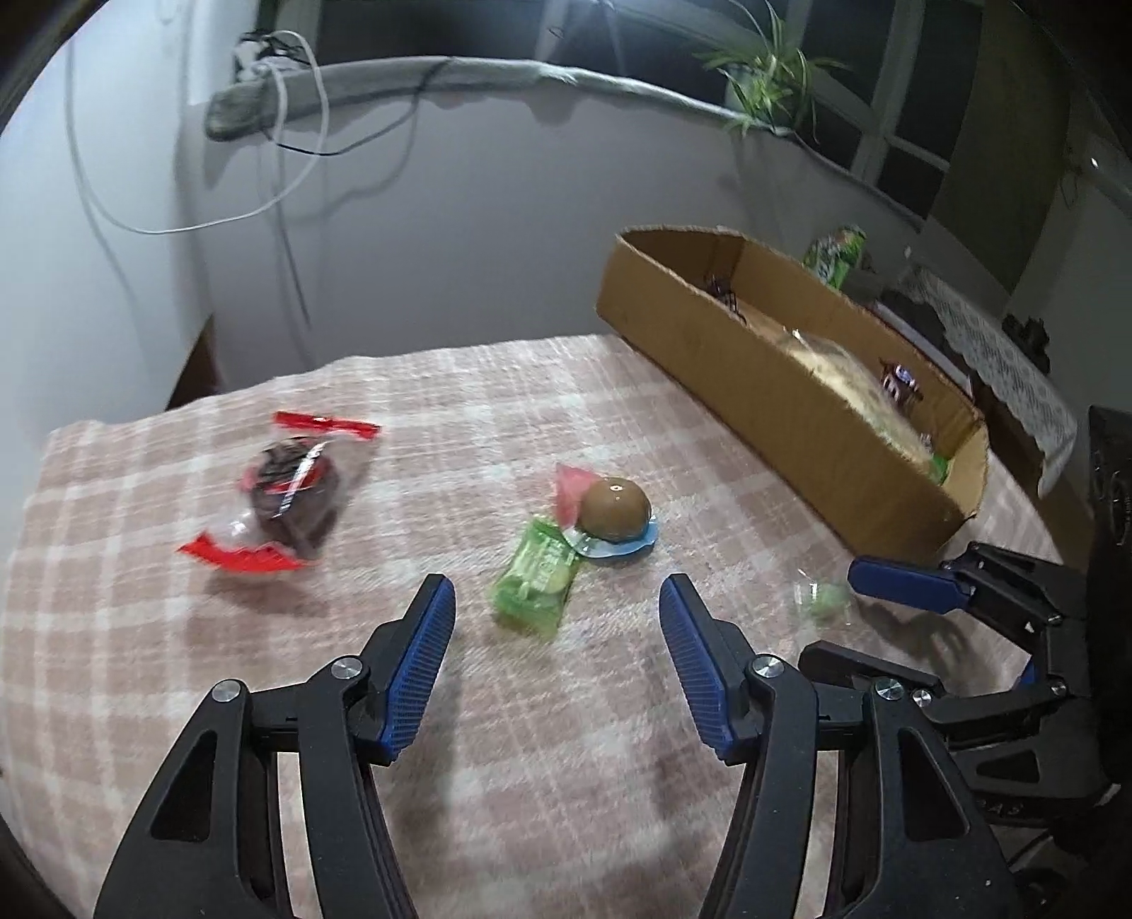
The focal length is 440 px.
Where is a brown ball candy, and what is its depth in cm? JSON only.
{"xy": [615, 512], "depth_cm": 16.0}
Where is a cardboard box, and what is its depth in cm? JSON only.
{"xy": [874, 499], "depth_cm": 15.9}
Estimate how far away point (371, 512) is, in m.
0.157
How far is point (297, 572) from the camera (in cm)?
13.5
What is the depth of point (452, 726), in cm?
11.3
